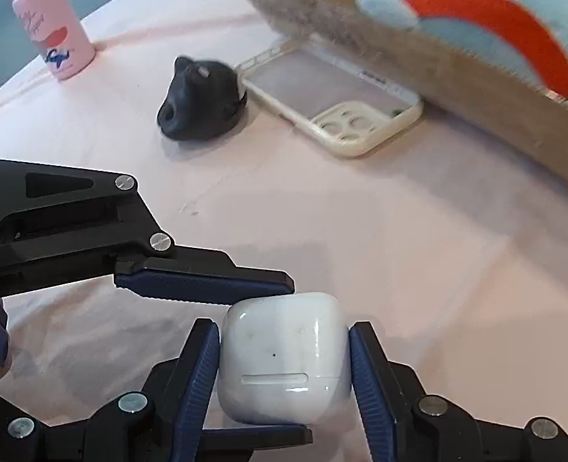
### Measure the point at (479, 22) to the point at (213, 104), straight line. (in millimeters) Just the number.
175

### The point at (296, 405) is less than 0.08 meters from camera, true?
no

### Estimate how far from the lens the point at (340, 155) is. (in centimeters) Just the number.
22.9

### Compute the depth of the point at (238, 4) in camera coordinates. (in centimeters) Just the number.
42.5

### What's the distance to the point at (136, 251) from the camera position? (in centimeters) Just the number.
11.6

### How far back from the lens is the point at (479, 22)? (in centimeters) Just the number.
14.2

